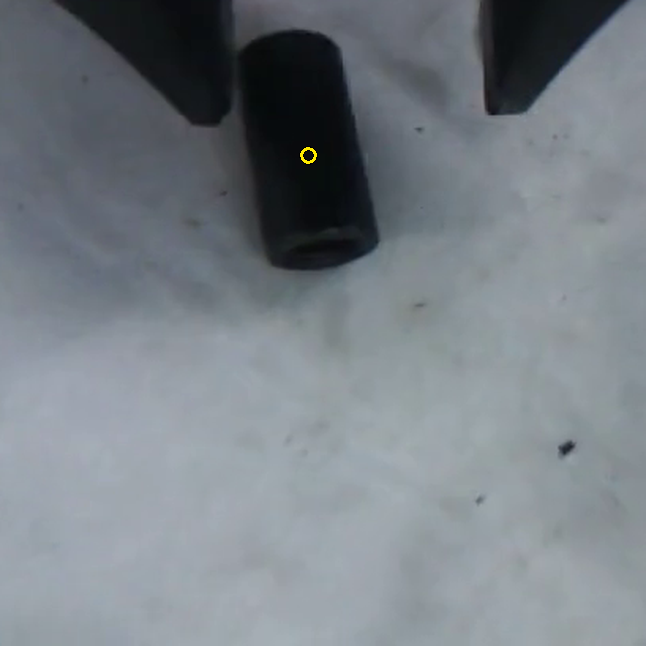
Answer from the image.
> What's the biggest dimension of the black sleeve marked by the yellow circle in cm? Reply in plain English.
That's around 3.9 cm.
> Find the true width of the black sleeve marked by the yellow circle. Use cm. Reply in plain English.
About 1.8 cm, judging by the image.
